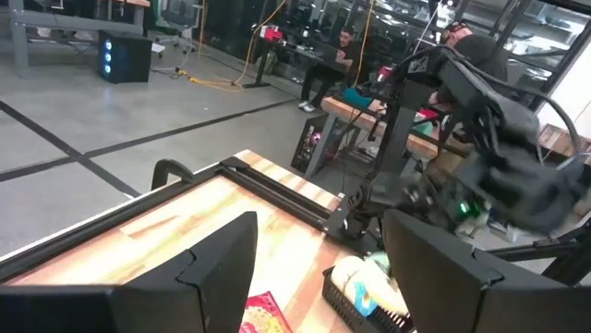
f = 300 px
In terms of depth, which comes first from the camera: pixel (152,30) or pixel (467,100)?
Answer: pixel (467,100)
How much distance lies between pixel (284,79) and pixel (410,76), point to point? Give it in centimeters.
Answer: 490
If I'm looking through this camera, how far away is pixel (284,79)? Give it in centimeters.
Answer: 524
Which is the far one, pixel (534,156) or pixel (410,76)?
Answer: pixel (410,76)
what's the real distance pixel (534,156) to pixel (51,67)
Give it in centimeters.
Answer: 426
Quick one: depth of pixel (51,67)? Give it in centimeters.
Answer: 321
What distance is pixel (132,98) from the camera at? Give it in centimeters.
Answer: 324
